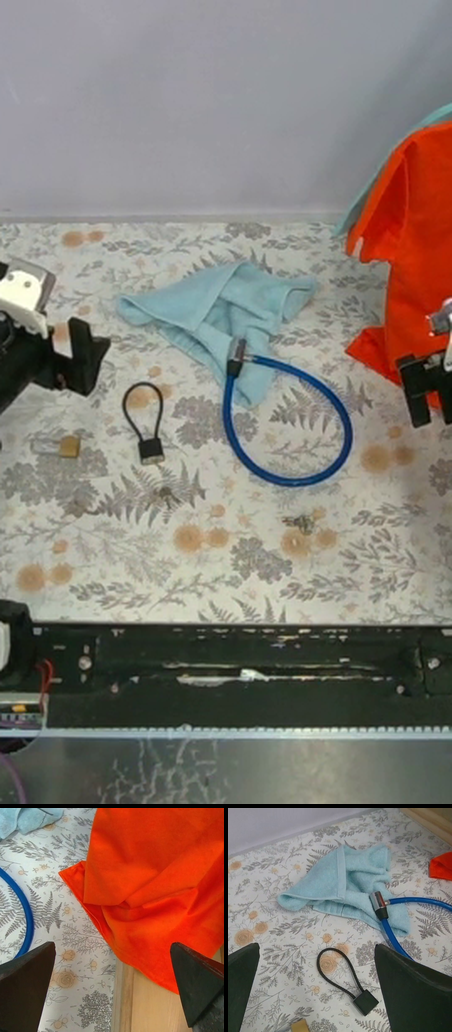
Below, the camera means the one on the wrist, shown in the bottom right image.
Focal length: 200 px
From the camera's point of view, which is nearer: the spot at pixel column 420, row 985 or the spot at pixel column 385, row 923?
It's the spot at pixel column 420, row 985.

How far is the spot at pixel column 419, row 835 to the spot at pixel column 420, row 985?
Close to 23.4 inches.

Tell me which of the spot at pixel column 394, row 881 and the spot at pixel column 324, row 896 is more distant from the lens.
The spot at pixel column 394, row 881.

Please report the distance between the lens and the spot at pixel column 419, row 835.
About 23.1 inches from the camera.

Estimate the camera's range to the spot at pixel column 430, row 905.
Somewhere near 18.6 inches.

please estimate depth for the spot at pixel column 446, row 916
Its depth is about 18.2 inches.

